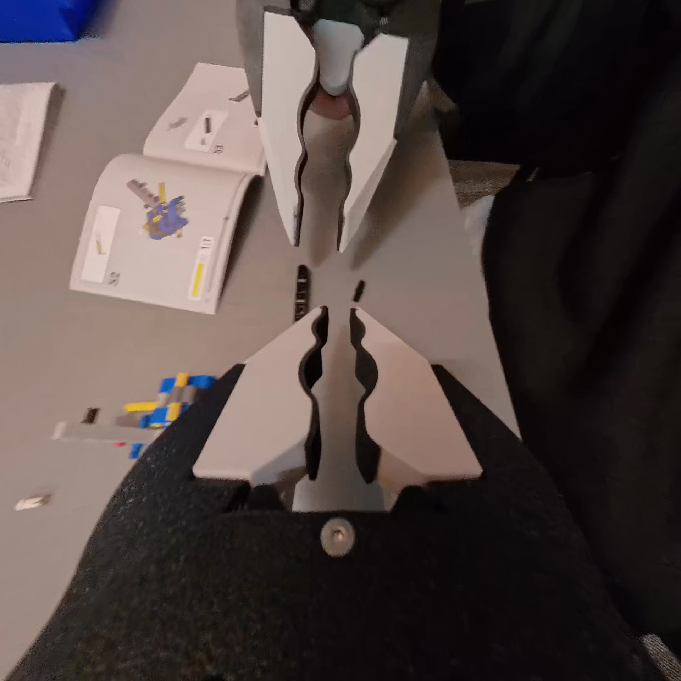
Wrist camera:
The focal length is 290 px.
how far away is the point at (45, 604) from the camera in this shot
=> 5.5 inches
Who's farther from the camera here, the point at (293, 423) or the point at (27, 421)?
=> the point at (27, 421)
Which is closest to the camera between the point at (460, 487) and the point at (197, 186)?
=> the point at (460, 487)
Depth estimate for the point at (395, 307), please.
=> 7.9 inches
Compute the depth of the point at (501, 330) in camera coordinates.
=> 9.0 inches
